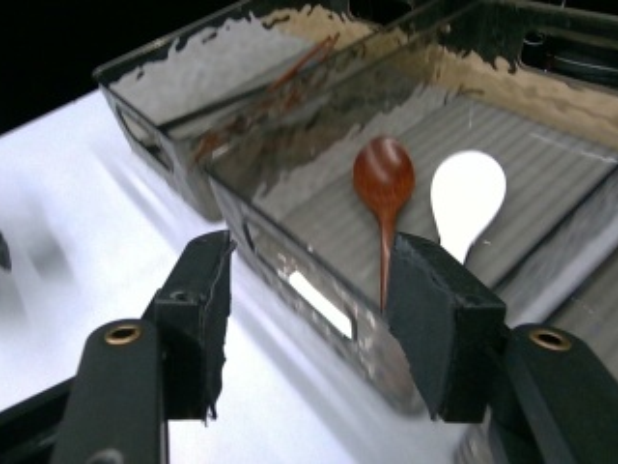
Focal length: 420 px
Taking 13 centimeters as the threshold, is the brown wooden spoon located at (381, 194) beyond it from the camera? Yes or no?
Yes

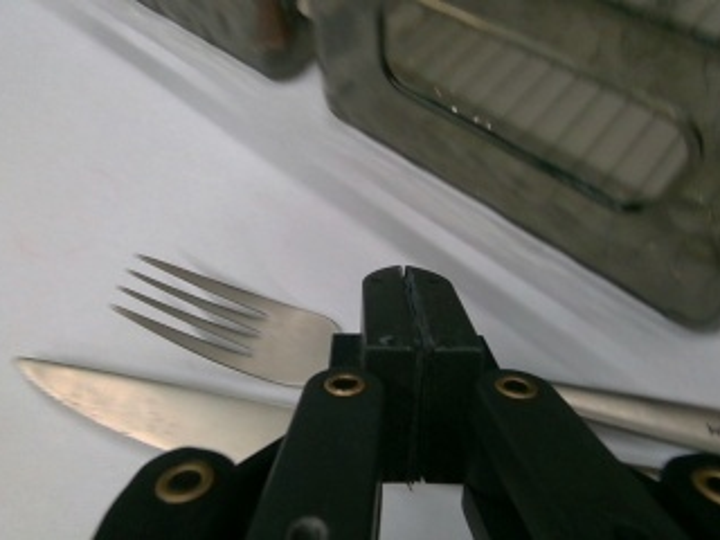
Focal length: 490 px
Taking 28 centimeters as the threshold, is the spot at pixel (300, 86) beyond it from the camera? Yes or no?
No

